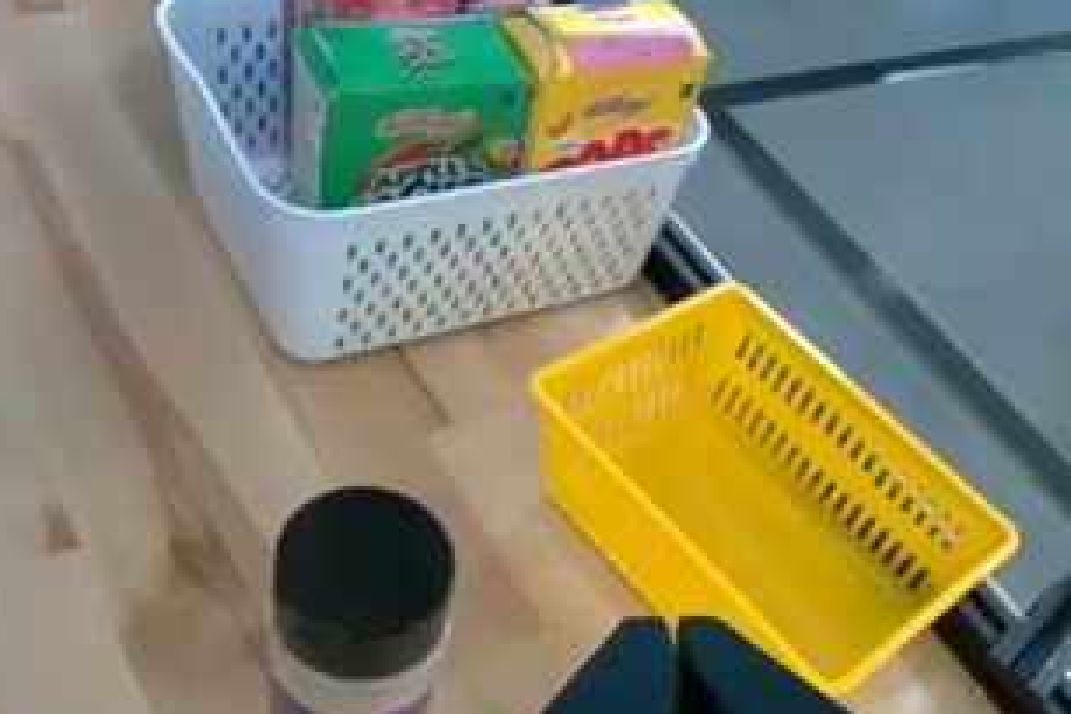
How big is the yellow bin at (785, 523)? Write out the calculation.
Physical size ≈ 16.0 cm
Opposite edges: (589, 348), (911, 634)
Size in pixels = √((911 − 589)² + (634 − 348)²) = 431 px
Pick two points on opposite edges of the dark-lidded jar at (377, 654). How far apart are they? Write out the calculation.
Physical size ≈ 4.2 cm
Opposite edges: (272, 647), (440, 659)
Size in pixels = √((440 − 272)² + (659 − 647)²) = 168 px
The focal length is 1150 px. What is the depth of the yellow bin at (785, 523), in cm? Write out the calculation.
Depth = focal length × physical size / size in pixels = 1150 × 16.0 / 431 = 42.7 cm
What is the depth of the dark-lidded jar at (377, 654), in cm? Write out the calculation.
Depth = focal length × physical size / size in pixels = 1150 × 4.2 / 168 = 28.8 cm
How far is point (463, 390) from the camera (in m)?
0.47
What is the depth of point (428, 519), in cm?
29.1
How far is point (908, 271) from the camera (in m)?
2.00
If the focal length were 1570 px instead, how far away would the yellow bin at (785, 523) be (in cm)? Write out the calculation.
Depth = focal length × physical size / size in pixels = 1570 × 16.0 / 431 = 58.3 cm
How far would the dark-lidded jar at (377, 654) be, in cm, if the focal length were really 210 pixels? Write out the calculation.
Depth = focal length × physical size / size in pixels = 210 × 4.2 / 168 = 5.2 cm
